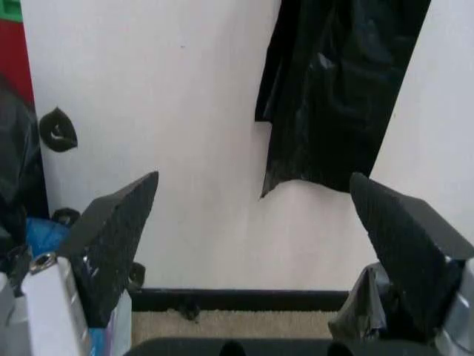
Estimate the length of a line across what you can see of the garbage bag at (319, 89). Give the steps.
True span ≈ 27.4 cm
Edge pixels: (263, 73), (391, 111)
Apparent span = √((391 − 263)² + (111 − 73)²) = 134 px
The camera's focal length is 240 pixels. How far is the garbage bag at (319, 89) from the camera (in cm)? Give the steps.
Distance = focal length × true span ÷ apparent span = 240 × 27.4 ÷ 134 = 49.1 cm
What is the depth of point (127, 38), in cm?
44.6
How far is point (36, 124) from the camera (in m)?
0.461
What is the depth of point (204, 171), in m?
0.543
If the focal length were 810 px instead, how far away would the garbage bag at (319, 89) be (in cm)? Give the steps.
Distance = focal length × true span ÷ apparent span = 810 × 27.4 ÷ 134 = 165.6 cm
